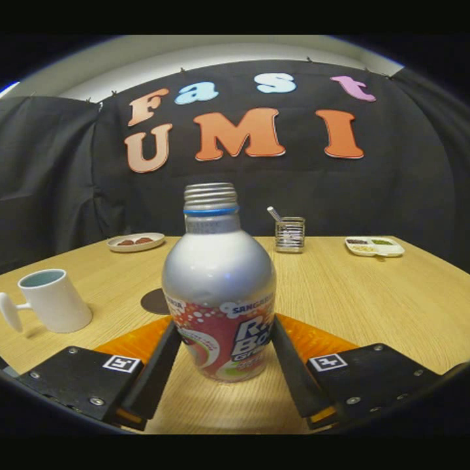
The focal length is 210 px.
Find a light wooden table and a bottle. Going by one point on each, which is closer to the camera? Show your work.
Light wooden table: at (384, 301), depth: about 25.9 cm
Bottle: at (219, 288), depth: about 9.8 cm
Compare the depths: 9.8 < 25.9
Closer to the camera: bottle
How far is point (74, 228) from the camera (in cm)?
94.7
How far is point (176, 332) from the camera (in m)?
0.129
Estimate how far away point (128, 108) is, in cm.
95.1
